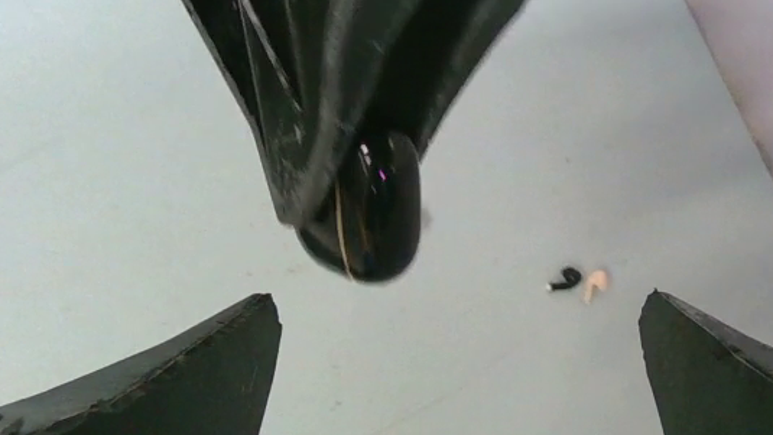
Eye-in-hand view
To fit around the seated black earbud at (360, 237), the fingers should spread 28 mm.
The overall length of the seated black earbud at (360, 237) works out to 40 mm.
